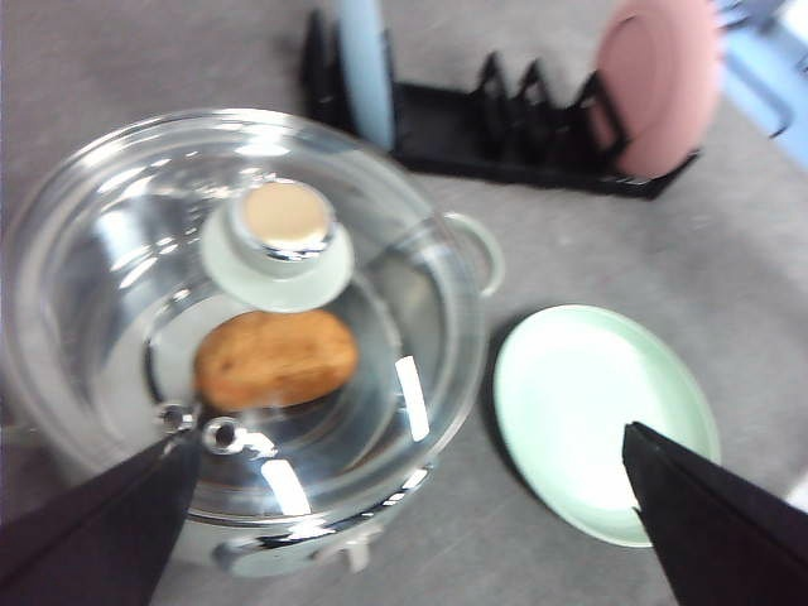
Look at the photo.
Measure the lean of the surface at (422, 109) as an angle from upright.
89 degrees
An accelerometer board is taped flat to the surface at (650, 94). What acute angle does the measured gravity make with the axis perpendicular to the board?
80 degrees
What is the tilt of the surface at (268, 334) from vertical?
83 degrees
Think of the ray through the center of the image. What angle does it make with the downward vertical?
35 degrees
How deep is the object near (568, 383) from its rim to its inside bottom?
2.3 cm
